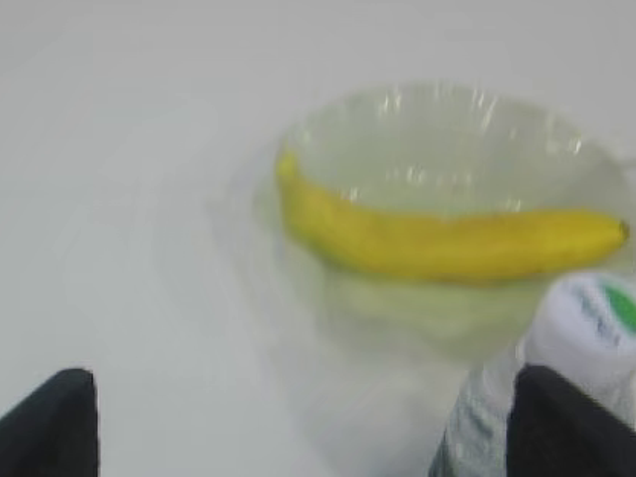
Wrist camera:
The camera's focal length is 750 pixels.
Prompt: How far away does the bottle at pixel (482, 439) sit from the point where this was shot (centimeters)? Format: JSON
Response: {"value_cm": 26.7}

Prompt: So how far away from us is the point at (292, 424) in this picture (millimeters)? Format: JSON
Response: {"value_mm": 378}

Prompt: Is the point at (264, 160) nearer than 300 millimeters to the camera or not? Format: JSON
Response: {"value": false}

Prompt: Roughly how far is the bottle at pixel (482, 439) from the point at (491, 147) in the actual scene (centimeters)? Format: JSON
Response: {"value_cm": 26.0}

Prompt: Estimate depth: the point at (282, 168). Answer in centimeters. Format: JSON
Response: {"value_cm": 42.6}

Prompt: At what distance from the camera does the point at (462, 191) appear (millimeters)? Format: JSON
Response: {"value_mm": 482}

